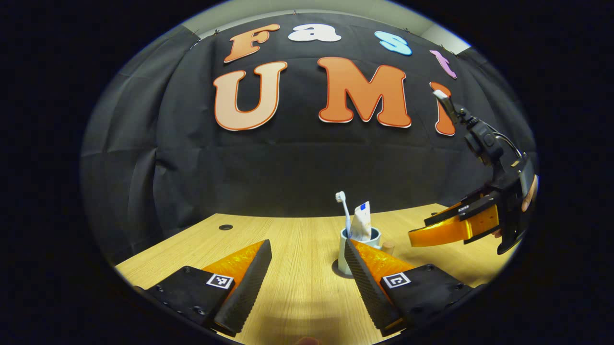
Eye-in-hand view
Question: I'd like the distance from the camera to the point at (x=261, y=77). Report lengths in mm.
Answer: Approx. 433 mm.

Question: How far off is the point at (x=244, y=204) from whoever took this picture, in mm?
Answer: Approx. 588 mm.

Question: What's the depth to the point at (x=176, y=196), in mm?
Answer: Approx. 482 mm.

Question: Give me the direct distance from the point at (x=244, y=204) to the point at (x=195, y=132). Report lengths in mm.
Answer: Approx. 405 mm.

